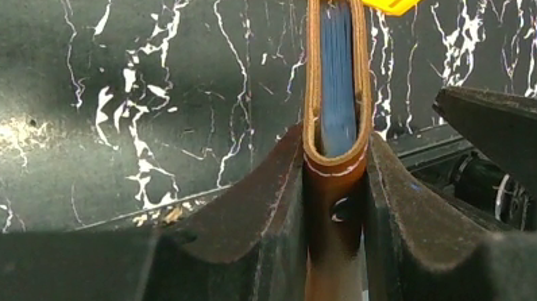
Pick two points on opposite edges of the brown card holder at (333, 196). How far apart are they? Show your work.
Real span ~ 1.2 cm
Opposite edges: (303, 176), (361, 178)
Span in the image = sqrt((361 - 303)**2 + (178 - 176)**2) = 58 px
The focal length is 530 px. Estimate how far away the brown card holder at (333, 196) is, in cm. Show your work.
Distance = focal length * real span / span in the image = 530 * 1.2 / 58 = 11.0 cm
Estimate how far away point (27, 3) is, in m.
0.287
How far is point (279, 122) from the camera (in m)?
0.410
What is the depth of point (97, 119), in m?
0.319
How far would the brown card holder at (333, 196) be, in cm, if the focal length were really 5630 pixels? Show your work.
Distance = focal length * real span / span in the image = 5630 * 1.2 / 58 = 116.5 cm
